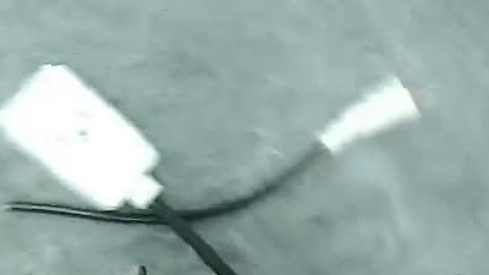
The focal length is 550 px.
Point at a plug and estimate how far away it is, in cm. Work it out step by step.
Location: (56, 119)
Edges: (21, 89), (150, 201)
Span in the image = √((150 − 21)² + (201 − 89)²) = 171 px
Actual span ≈ 6.0 cm
Depth = focal length × actual span ÷ span in the image = 550 × 6.0 ÷ 171 = 19.3 cm
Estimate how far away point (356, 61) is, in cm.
24.3
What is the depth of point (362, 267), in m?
0.212
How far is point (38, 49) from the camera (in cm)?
22.3
